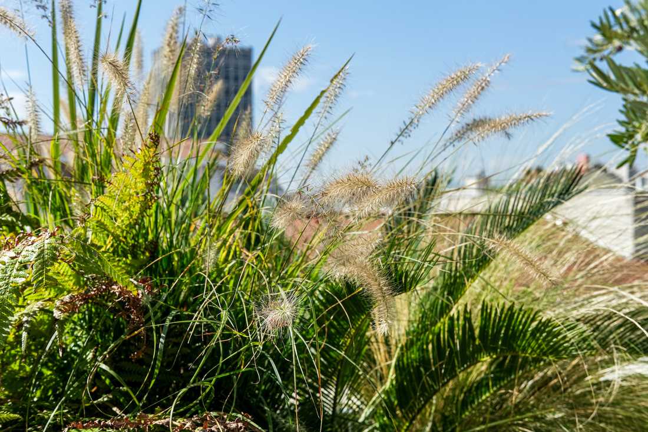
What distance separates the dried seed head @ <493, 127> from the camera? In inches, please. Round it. ~43 inches
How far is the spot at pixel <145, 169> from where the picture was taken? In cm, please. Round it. ~100 centimeters
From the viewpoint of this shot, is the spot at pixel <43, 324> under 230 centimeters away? yes
